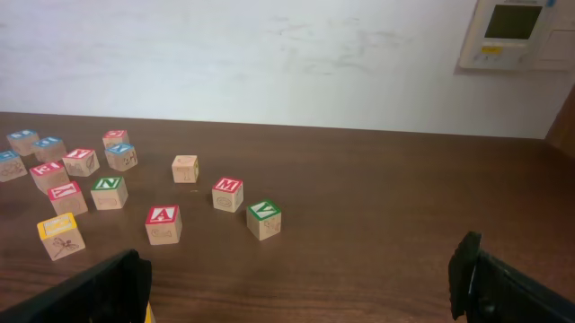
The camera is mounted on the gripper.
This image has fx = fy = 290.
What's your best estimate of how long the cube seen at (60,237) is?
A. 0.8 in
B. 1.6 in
B

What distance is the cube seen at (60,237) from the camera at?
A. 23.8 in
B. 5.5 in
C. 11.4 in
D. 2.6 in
C

